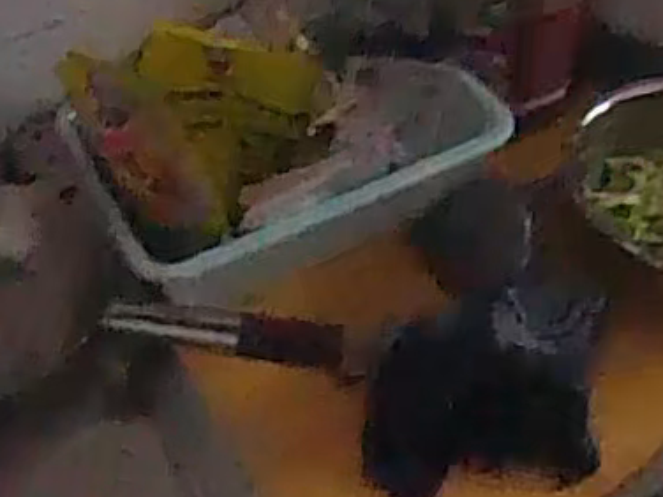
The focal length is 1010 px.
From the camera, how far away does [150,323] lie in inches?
28.98

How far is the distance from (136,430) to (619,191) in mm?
475

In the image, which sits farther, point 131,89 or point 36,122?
point 36,122

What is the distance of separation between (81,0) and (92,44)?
0.149ft

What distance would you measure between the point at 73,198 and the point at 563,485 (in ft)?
1.491

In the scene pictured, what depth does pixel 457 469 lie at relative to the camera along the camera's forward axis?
0.789 metres

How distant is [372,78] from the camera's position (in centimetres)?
99.2

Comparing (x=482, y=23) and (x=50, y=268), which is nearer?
(x=50, y=268)

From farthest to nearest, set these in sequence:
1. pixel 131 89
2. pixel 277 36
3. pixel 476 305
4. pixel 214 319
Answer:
pixel 277 36
pixel 476 305
pixel 131 89
pixel 214 319

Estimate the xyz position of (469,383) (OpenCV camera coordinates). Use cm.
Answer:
(10.8, 10.6, 81.1)

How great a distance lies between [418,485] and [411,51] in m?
0.419

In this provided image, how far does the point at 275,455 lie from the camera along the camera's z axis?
2.592ft

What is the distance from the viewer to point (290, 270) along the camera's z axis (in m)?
0.855

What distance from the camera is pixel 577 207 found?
0.909 meters

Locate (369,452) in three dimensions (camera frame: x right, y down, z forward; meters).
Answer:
(0.029, 0.157, 0.793)

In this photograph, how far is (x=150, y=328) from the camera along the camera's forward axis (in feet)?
2.420

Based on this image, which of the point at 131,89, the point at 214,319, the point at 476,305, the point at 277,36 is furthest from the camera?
the point at 277,36

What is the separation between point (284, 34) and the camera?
993 mm

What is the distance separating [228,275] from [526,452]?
10.70 inches

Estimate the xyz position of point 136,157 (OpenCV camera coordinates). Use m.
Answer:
(-0.165, -0.077, 0.838)

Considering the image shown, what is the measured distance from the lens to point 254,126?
2.789 feet

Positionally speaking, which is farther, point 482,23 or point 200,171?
point 482,23

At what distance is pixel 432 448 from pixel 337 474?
0.251 feet
